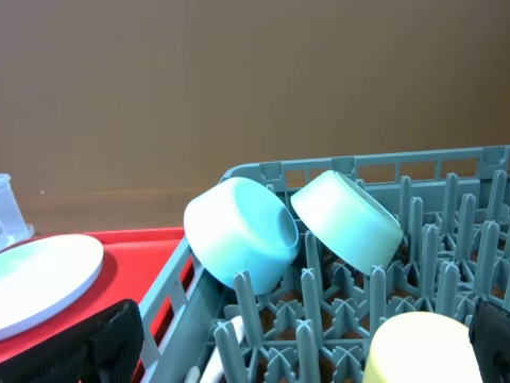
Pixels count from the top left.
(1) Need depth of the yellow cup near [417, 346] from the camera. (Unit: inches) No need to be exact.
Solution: 7
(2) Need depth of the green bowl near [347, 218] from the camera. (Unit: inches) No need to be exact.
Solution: 12
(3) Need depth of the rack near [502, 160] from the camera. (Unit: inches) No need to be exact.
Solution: 17
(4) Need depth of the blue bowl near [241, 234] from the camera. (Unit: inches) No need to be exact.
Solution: 12
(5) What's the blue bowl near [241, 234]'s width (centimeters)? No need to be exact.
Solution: 11
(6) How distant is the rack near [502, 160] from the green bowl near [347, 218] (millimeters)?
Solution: 254
